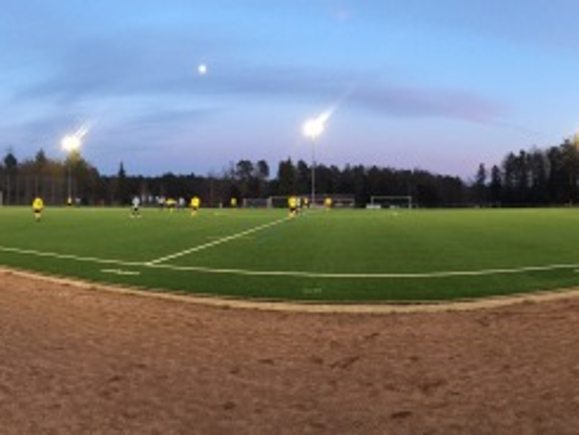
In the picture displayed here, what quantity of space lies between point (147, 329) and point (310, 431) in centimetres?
479

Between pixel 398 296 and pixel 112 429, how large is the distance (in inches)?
303

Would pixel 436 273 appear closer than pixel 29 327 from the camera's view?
No

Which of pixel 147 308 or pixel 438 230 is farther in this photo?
pixel 438 230

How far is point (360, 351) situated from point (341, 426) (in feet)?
9.27

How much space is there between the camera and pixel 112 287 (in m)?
15.0

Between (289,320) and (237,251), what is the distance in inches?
453

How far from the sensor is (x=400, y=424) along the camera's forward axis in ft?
20.4

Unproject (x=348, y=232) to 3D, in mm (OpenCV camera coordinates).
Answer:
(2391, 613, 31569)

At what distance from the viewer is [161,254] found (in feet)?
72.0

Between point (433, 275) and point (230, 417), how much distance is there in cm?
1004

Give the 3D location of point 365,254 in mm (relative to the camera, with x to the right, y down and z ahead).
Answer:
(2052, 983, 21214)

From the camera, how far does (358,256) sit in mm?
20546

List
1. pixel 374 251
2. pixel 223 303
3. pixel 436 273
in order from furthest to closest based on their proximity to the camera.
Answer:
pixel 374 251 > pixel 436 273 > pixel 223 303

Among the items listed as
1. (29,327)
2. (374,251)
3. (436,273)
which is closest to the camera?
(29,327)

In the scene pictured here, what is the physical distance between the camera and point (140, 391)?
23.9 ft

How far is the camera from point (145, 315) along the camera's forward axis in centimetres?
1164

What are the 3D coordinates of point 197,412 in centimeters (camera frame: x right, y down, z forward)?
(-74, 160, 660)

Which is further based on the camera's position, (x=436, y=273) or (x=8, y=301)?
(x=436, y=273)

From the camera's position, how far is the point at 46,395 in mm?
7193

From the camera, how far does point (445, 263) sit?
18341 mm

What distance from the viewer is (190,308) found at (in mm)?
12258

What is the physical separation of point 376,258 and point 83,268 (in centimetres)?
695
